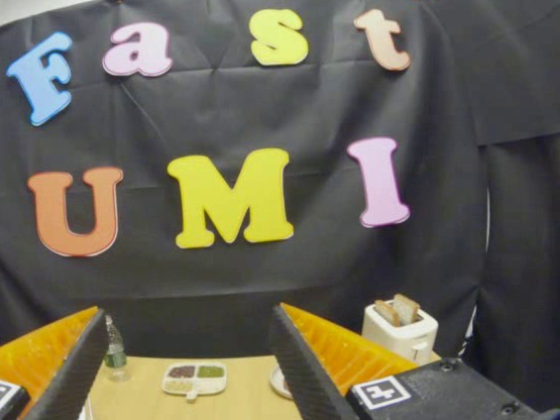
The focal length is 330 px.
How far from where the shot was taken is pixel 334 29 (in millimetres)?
1054

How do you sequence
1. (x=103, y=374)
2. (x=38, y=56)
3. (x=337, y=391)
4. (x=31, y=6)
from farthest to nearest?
1. (x=31, y=6)
2. (x=38, y=56)
3. (x=103, y=374)
4. (x=337, y=391)

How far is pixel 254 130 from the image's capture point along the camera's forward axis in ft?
3.326

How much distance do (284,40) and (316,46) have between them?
12.1 centimetres

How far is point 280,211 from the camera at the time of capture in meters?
1.022

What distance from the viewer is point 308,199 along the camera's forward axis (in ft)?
3.392

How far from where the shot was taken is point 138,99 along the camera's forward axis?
3.079 feet

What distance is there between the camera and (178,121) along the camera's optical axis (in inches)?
38.05

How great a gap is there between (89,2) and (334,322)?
5.419ft

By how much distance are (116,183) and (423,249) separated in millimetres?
1080

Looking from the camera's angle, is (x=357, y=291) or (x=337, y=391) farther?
(x=357, y=291)

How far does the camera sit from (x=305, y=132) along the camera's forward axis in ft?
3.385

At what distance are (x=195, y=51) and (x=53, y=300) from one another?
3.680 ft

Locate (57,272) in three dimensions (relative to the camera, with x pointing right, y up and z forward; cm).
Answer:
(-73.2, -26.1, 88.9)

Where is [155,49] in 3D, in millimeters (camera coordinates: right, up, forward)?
(-395, 631, 933)

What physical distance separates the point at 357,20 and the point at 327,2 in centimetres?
14.9

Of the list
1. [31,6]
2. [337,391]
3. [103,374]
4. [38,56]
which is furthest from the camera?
[31,6]

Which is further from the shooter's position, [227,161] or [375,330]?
[227,161]

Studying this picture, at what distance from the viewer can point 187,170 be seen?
38.42 inches

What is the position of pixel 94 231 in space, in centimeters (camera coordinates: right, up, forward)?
(-58.5, -8.9, 91.2)

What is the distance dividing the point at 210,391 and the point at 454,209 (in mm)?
1022

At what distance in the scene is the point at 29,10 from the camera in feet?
3.131

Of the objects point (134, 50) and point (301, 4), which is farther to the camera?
point (301, 4)
